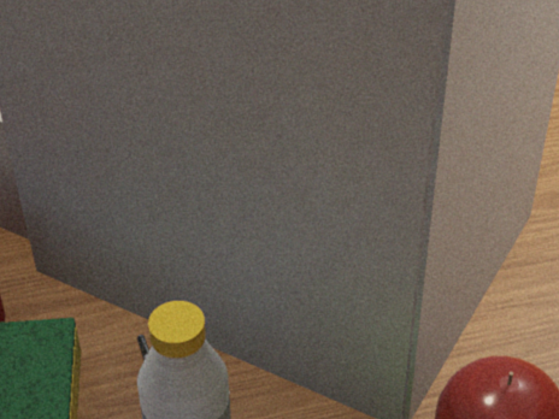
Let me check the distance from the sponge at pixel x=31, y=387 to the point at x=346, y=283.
Approximately 0.218 metres.
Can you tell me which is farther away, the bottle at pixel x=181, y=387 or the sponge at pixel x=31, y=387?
The farther one is the sponge.
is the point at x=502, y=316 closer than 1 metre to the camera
yep
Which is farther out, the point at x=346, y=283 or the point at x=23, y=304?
Looks like the point at x=23, y=304.
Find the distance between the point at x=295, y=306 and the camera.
Roughly 0.732 metres from the viewpoint.
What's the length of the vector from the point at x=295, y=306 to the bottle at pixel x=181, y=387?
I get 0.130 metres.
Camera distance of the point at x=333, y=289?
The point at x=333, y=289 sits about 0.702 metres away.
